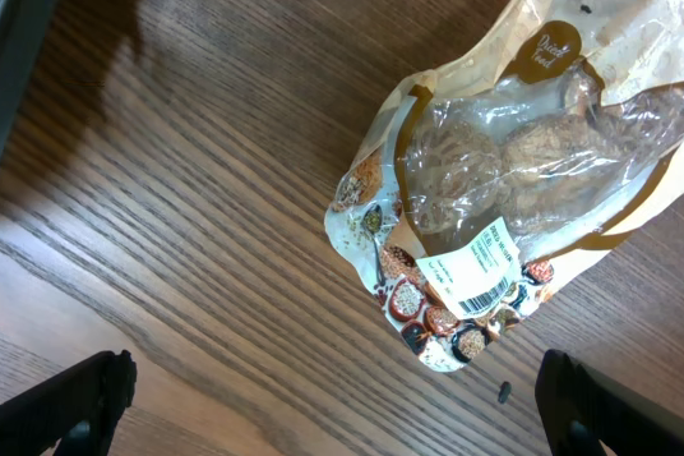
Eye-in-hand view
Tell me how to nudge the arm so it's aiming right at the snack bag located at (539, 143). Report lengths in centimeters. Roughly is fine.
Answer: 8 right, then 3 up
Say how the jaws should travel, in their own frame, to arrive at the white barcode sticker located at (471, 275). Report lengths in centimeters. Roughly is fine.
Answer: 6 right, then 2 down, then 7 forward
